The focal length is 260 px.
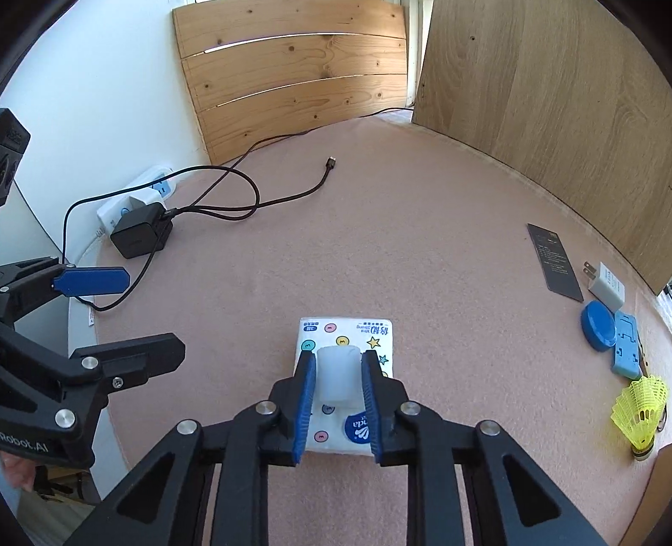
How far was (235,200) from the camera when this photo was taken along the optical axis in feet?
0.922

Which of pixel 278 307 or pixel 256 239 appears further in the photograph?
pixel 256 239

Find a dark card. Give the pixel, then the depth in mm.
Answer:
(555,262), 200 mm

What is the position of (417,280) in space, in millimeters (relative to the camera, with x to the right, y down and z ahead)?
(63, 5, 195)

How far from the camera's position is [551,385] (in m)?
0.129

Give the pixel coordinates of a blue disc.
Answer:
(598, 330)

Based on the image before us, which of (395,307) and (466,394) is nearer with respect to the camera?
(466,394)

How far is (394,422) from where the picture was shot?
0.072 meters

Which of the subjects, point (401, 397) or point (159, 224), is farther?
point (159, 224)

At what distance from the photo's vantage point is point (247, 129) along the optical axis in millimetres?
340

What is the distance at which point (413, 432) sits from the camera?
0.221 feet

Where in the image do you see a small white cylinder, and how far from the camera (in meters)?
(338,374), 0.115 meters

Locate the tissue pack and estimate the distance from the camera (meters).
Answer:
[349, 336], 0.138 meters

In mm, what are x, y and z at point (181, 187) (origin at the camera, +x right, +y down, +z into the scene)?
(-228, -131, 323)

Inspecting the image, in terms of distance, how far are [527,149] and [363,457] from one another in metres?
0.447

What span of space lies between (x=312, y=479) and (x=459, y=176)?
13.82 inches

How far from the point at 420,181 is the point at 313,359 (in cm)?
25.4

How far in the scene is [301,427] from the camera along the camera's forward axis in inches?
2.82

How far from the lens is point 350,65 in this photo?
368mm

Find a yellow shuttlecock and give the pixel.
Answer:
(642, 410)

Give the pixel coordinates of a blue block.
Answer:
[629, 349]

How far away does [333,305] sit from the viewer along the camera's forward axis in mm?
185

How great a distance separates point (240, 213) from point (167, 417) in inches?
8.19
